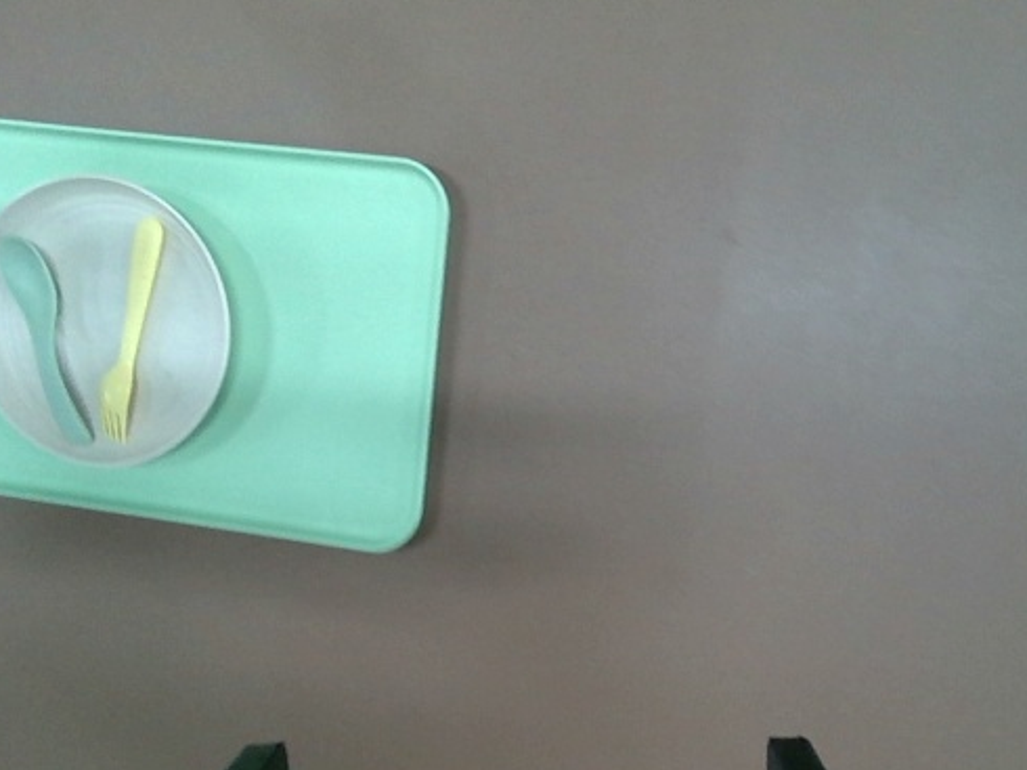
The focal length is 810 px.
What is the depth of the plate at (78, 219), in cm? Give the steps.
True size ≈ 19.7 cm
Opposite edges: (97, 177), (97, 464)
Size in pixels = 464 - 177 = 287 px
Depth = focal length × true size / size in pixels = 810 × 19.7 / 287 = 55.6 cm
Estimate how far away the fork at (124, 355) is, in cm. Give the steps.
True size ≈ 15.7 cm
Opposite edges: (109, 438), (150, 217)
Size in pixels = √((150 - 109)² + (438 - 217)²) = 225 px
Depth = focal length × true size / size in pixels = 810 × 15.7 / 225 = 56.5 cm
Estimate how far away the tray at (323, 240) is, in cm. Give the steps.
True size ≈ 26.7 cm
Opposite edges: (157, 517), (193, 139)
Size in pixels = √((193 - 157)² + (517 - 139)²) = 380 px
Depth = focal length × true size / size in pixels = 810 × 26.7 / 380 = 56.9 cm
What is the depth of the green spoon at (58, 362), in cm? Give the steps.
True size ≈ 14.7 cm
Opposite edges: (12, 239), (89, 443)
Size in pixels = √((89 - 12)² + (443 - 239)²) = 218 px
Depth = focal length × true size / size in pixels = 810 × 14.7 / 218 = 54.6 cm
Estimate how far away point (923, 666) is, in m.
0.538
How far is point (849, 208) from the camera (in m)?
0.506
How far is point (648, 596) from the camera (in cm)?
55.5
